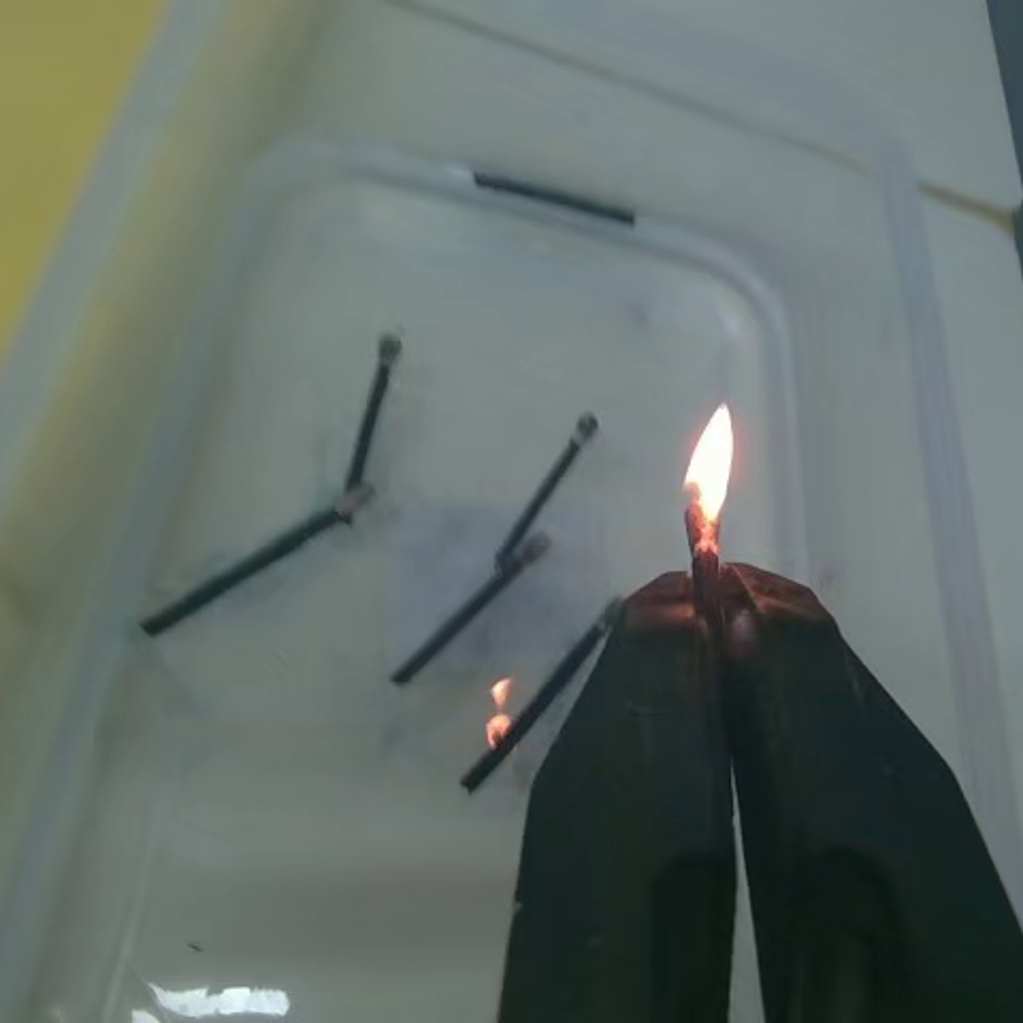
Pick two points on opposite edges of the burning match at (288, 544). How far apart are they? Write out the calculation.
True size ≈ 4.6 cm
Edge pixels: (145, 634), (372, 492)
Size in pixels = √((372 − 145)² + (634 − 492)²) = 268 px
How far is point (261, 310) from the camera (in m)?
0.173
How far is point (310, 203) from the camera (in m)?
0.187
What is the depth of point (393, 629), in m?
0.158
